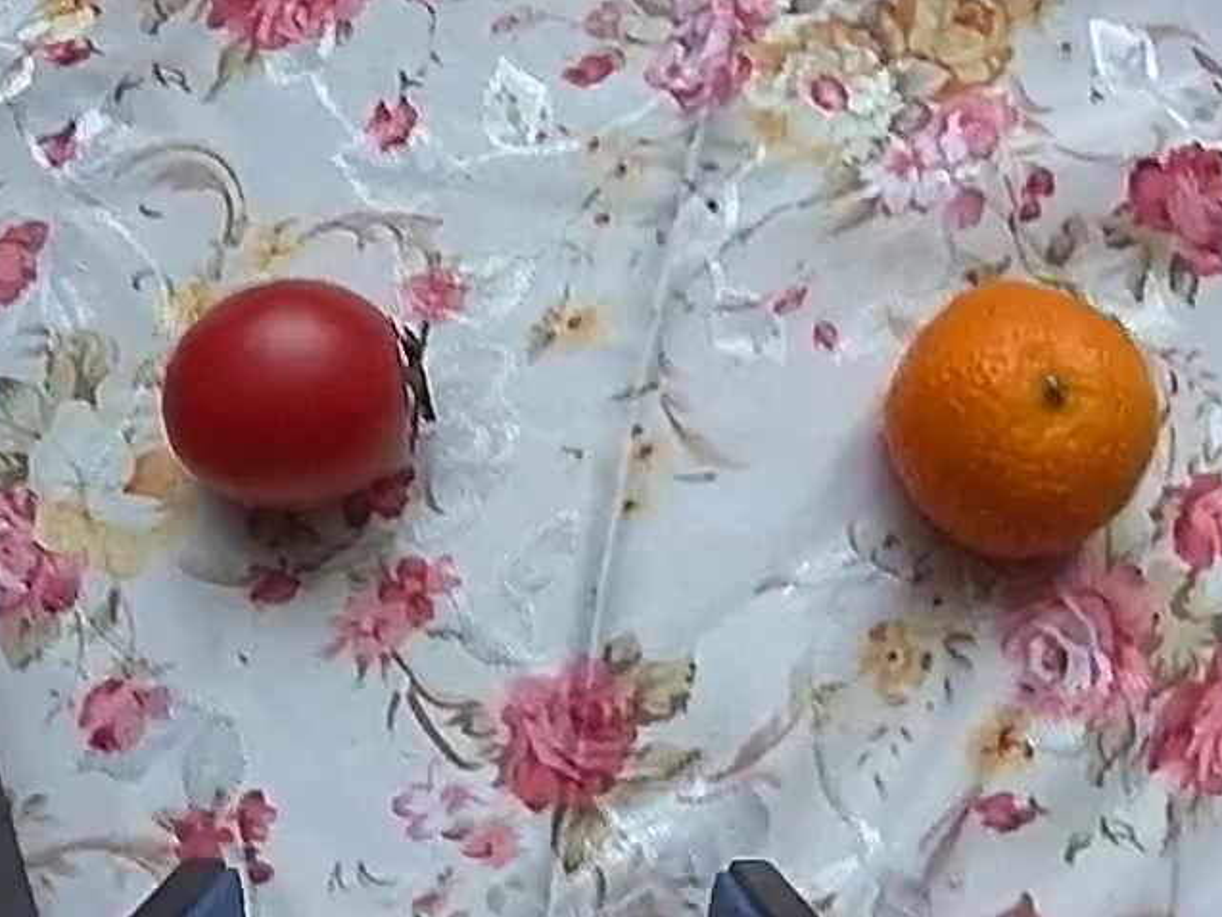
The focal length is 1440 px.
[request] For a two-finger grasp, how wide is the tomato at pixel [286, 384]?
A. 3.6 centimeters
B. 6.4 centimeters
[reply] A.
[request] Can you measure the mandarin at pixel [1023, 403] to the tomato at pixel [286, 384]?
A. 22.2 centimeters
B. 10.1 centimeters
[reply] B.
